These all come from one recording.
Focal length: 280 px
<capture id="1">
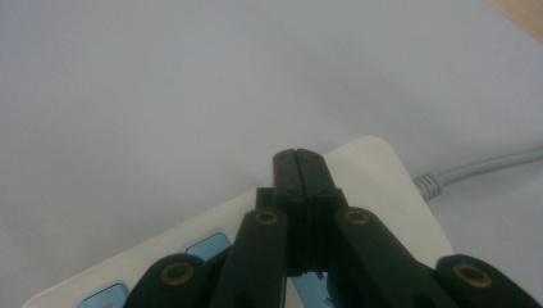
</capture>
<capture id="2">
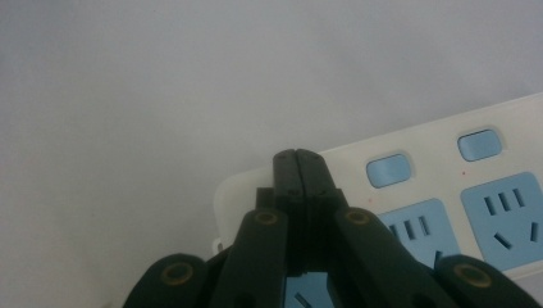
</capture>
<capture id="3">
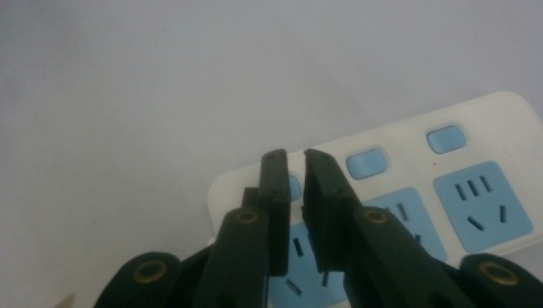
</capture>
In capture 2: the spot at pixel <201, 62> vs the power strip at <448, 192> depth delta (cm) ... 4
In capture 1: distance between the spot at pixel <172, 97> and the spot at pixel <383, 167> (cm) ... 12
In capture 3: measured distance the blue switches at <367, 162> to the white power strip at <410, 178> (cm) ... 2
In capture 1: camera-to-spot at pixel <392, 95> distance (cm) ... 17
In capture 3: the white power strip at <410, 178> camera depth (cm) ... 13
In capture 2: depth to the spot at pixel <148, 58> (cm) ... 16
